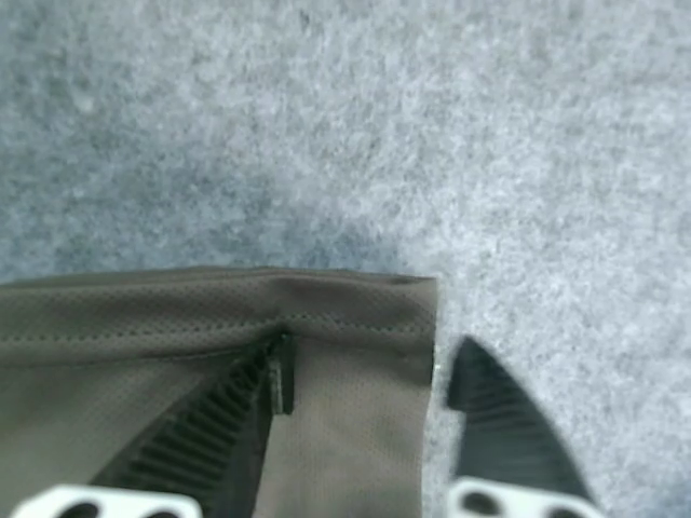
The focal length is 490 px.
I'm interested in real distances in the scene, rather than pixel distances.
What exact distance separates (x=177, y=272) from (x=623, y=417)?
0.425ft

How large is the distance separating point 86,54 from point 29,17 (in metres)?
0.02

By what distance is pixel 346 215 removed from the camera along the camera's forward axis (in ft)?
0.42

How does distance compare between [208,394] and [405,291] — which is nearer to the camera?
[208,394]

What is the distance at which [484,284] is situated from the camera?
0.432 ft

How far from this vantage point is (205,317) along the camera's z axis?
0.12 m

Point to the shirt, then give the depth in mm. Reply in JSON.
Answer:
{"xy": [140, 324], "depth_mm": 117}

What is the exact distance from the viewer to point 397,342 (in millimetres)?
122

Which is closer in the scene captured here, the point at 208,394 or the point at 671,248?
the point at 208,394

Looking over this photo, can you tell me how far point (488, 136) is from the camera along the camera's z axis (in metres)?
0.12

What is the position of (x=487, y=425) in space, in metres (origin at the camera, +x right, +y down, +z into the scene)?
(0.028, 0.032, 0.091)

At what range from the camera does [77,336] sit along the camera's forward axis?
117 mm

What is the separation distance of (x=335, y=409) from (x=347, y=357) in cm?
1.4

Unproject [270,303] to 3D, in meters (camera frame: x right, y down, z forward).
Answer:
(-0.016, 0.012, 0.120)

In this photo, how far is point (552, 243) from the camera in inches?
5.13

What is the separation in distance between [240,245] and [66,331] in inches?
1.78

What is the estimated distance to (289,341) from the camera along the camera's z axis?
0.12 metres
